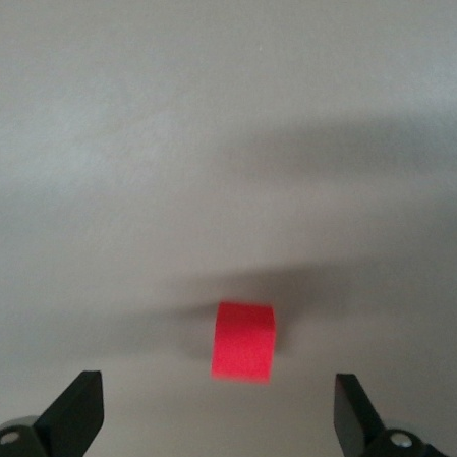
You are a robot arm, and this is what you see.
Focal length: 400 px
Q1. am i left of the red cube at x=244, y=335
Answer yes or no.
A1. yes

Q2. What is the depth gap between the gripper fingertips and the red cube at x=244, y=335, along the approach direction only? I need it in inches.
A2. 2.0

